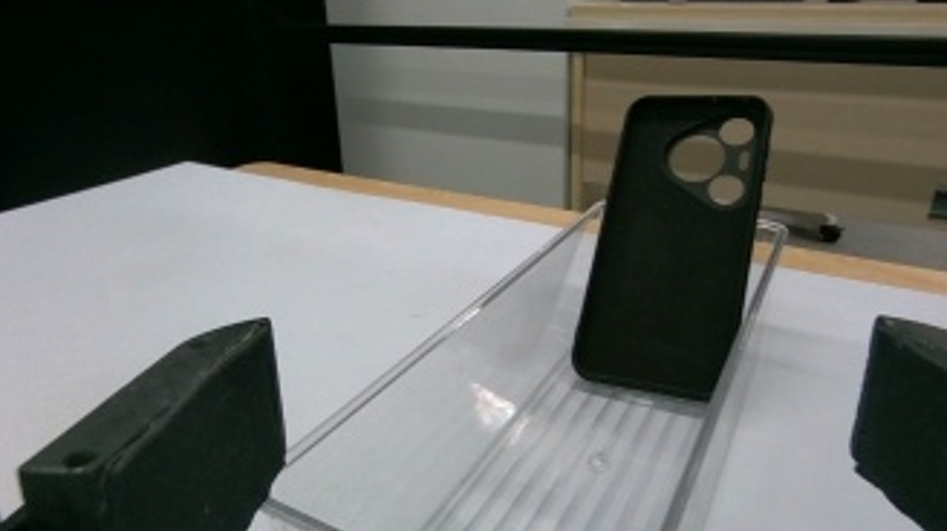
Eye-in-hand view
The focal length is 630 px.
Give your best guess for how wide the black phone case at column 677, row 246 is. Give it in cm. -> about 7.8 cm
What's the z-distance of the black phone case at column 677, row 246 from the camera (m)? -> about 0.324 m
